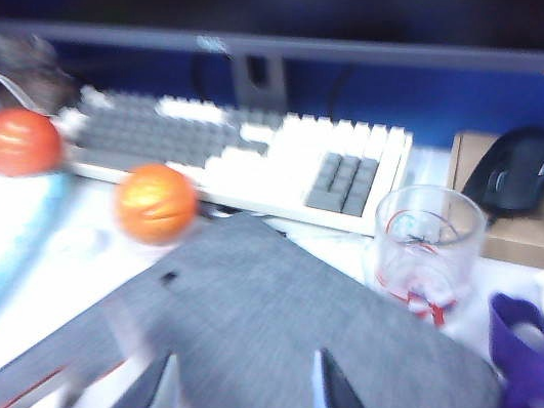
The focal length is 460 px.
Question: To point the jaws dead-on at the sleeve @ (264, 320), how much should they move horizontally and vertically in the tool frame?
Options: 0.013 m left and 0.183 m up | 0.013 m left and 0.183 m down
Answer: 0.013 m left and 0.183 m down

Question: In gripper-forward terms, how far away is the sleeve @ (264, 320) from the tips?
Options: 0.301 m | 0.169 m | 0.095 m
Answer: 0.169 m

